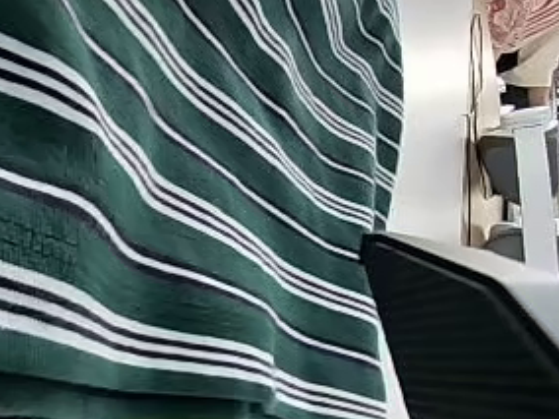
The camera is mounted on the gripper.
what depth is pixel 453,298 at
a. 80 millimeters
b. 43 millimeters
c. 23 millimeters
a
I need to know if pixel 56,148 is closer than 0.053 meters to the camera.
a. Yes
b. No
b
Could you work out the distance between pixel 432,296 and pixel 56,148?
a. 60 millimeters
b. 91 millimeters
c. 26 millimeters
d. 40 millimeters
a
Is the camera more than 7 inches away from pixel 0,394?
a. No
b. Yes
a
